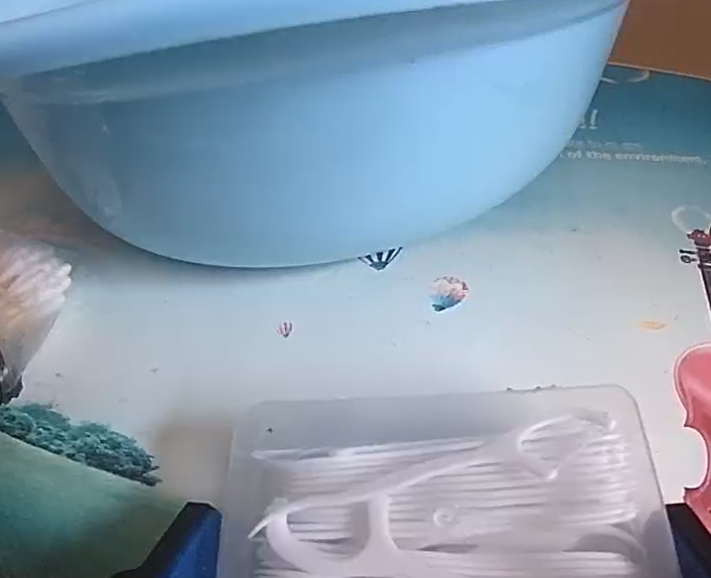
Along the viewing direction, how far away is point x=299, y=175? I'd estimate 13.6 centimeters.
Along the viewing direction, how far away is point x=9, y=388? I'd estimate 16.1 centimeters.
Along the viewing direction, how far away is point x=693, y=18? I'd estimate 56.8 centimeters.
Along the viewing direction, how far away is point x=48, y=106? I'd estimate 12.3 centimeters.
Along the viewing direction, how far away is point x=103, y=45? I'd estimate 8.4 centimeters.
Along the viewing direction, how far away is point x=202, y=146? I'd estimate 12.7 centimeters.
